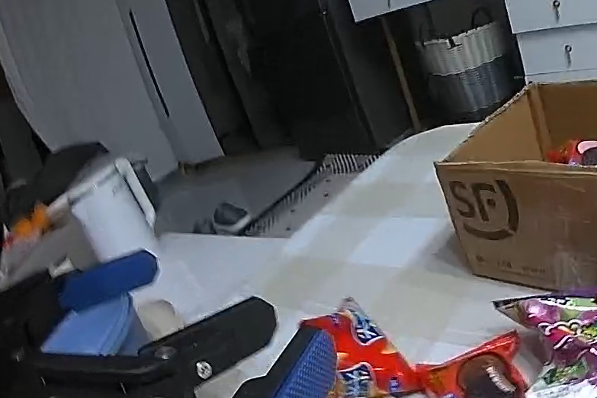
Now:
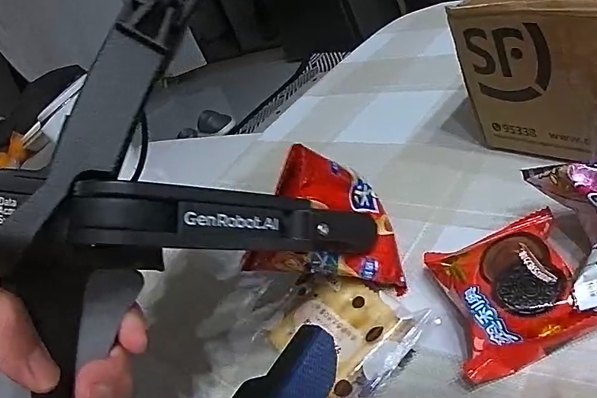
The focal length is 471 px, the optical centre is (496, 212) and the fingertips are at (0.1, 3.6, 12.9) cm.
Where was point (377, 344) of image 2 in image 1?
out of view
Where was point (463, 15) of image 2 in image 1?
[448, 170]
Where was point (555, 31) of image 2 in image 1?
[519, 187]
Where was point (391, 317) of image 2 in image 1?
out of view
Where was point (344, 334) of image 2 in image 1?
out of view
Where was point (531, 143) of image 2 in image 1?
[507, 273]
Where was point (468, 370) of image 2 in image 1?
out of view
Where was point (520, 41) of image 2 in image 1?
[493, 193]
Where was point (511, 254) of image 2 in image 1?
[480, 369]
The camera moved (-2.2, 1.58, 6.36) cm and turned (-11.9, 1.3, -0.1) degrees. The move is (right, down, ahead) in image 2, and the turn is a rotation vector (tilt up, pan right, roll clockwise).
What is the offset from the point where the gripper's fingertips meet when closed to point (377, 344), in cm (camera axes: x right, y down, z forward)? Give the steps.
Same point in image 1: out of view, so can't triangulate
Depth ≈ 20.4 cm
Right of the camera ≈ -5.4 cm
Down from the camera ≈ 6.0 cm
From the fingertips = (right, down, depth) - fingertips = (-5.4, 6.0, 20.4) - (0.1, 3.6, 12.9) = (-5.5, 2.4, 7.5) cm
Between the fingers? no
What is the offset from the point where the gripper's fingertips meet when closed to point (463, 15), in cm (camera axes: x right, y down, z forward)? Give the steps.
Same point in image 1: (448, 170)
Lens distortion: too large to triangulate
Depth ≈ 24.8 cm
Right of the camera ≈ -1.8 cm
Down from the camera ≈ -11.1 cm
From the fingertips = (right, down, depth) - fingertips = (-1.8, -11.1, 24.8) - (0.1, 3.6, 12.9) = (-1.9, -14.7, 11.9) cm
Between the fingers? no
